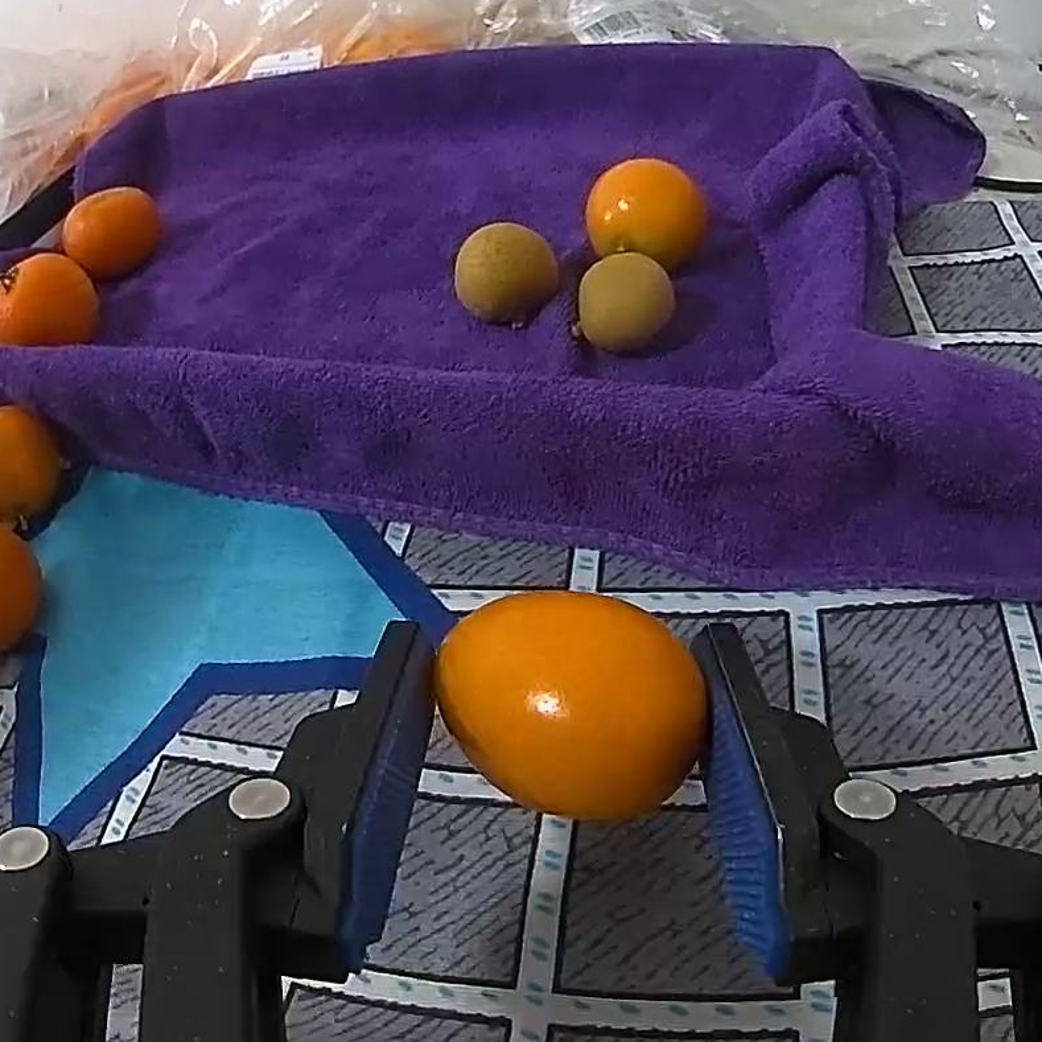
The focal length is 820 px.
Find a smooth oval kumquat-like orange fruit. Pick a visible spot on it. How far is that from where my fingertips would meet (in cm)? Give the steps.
Where the fingertips would meet: at (567, 663), depth ≈ 12.9 cm
Smooth oval kumquat-like orange fruit: at (645, 204), depth ≈ 21.0 cm
Forward = object depth − fingertip depth = 21.0 − 12.9 = 8.1 cm
Right of the fingertips ≈ 2.1 cm
Down from the fingertips ≈ -9.9 cm
Straight-line distance = √(forward² + right² + down²) = √(8.1² + 2.1² + (-9.9)²) = 13.0 cm
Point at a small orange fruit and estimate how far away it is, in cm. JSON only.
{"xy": [571, 697], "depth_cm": 9.7}
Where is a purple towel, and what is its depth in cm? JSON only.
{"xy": [777, 388], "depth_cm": 13.9}
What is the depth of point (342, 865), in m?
0.069
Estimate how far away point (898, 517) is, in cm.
14.0
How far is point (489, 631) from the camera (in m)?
0.107
